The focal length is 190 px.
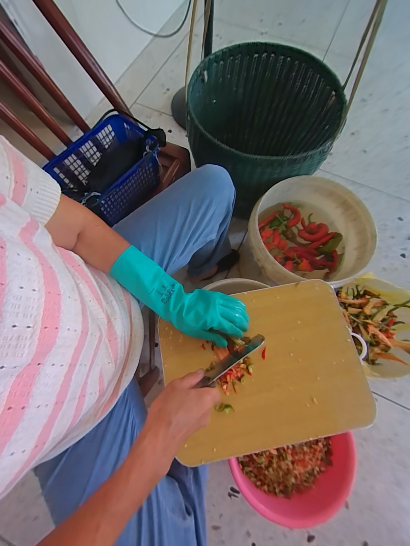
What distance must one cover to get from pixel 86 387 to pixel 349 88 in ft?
2.958

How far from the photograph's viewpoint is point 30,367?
0.162 metres

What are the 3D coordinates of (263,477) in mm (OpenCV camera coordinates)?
(172, 599, 562)

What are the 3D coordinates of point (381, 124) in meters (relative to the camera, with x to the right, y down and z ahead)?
(0.927, -0.781, 1.006)

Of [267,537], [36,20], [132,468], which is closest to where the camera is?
[132,468]

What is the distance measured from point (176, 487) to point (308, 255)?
618 mm

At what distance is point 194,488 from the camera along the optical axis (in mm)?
393

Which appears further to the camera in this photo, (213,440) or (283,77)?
(283,77)

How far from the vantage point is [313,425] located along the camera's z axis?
0.364m

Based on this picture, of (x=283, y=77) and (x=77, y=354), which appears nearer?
(x=77, y=354)

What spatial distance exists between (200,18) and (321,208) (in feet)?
4.402

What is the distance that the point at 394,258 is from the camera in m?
0.826

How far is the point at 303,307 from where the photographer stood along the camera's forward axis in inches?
16.83

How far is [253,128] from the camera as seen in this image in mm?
817

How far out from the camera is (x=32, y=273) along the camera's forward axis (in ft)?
0.570

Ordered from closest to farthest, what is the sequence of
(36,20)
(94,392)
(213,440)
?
(94,392)
(213,440)
(36,20)

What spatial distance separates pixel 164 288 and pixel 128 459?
0.226 metres

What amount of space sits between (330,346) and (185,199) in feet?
1.409

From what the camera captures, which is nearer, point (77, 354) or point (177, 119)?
point (77, 354)

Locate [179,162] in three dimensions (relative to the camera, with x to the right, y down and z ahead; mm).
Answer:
(-83, -353, 610)

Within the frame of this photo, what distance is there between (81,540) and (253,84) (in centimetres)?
109.0

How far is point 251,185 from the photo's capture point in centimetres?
59.5

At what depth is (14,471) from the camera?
155 mm
